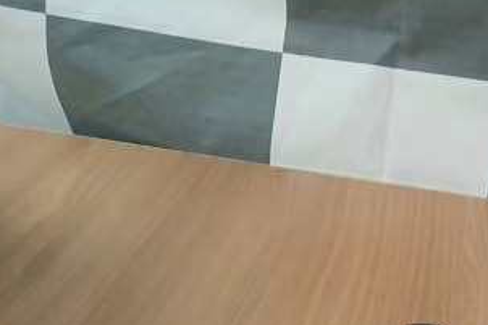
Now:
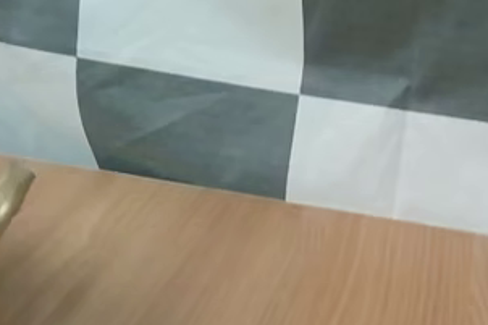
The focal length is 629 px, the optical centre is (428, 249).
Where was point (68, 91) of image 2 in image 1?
[38, 50]
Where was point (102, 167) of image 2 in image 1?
[76, 131]
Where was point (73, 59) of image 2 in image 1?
[42, 15]
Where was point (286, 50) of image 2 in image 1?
[268, 6]
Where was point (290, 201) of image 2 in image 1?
[273, 165]
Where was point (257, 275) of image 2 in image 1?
[240, 237]
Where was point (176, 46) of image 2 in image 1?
[152, 1]
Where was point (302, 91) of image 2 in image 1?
[286, 49]
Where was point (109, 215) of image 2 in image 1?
[82, 179]
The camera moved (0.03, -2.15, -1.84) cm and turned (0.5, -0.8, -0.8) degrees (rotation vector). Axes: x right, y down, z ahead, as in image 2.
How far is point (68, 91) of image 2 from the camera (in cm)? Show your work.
Match in image 1: (38, 50)
Lens distortion: too large to triangulate
Depth ≈ 45.1 cm
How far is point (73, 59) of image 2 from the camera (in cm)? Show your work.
Match in image 1: (42, 15)
Lens distortion: too large to triangulate
Depth ≈ 44.3 cm
